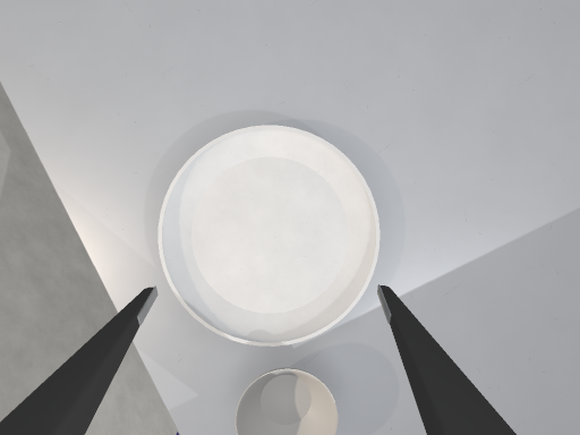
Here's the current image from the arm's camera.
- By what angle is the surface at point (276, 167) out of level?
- 0 deg
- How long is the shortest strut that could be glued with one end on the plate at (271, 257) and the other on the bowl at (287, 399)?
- 2.3 centimetres
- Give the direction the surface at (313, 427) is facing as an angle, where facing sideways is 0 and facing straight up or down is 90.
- 39 deg
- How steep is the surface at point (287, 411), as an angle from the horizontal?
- 0 deg
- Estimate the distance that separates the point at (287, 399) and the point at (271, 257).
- 17.0 centimetres
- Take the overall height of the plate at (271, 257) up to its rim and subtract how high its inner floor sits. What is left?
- 1.5 centimetres
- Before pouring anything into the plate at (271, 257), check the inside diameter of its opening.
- 24.3 centimetres
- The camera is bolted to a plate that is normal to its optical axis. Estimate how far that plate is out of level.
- 2 deg
